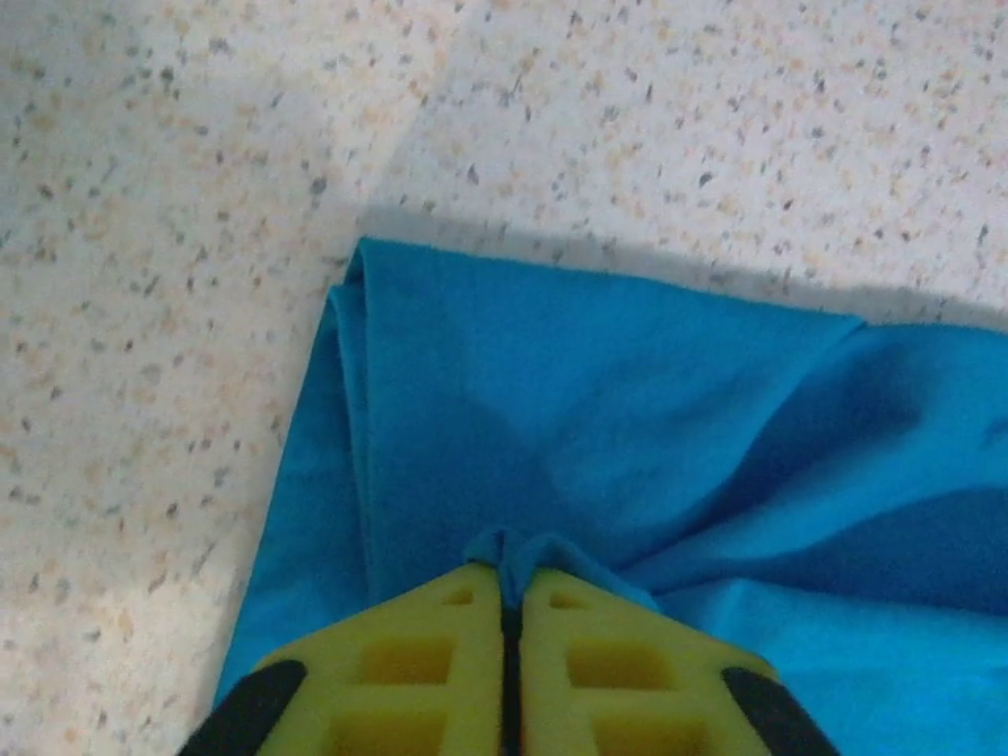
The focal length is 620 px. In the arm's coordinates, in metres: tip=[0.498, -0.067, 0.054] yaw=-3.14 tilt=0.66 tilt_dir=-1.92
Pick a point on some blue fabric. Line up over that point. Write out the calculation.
Blue fabric: pixel (781, 476)
Spot straight below the gripper: (467, 563)
Gap right in the picture: about 0.071 m
Gap up in the picture: about 0.018 m
Picture right, in the arm's axes = (cos(yaw), sin(yaw)) = (cos(-3.14), sin(-3.14)) = (-1.000, -0.002)
Picture up, in the arm's axes = (-sin(yaw), cos(yaw)) = (0.002, -1.000)
Move = gap right * picture right + gap up * picture up = 0.071 * (-1.000, -0.002) + 0.018 * (0.002, -1.000) = (-0.071, -0.018) m
New position = tip + move = (0.498, -0.067) + (-0.071, -0.018) = (0.427, -0.085) m
Length of the move = sqrt((-0.071)^2 + (-0.018)^2) = 0.073 m
Lined up before the move (within 0.02 m)? 0.073 >= 0.02, so no
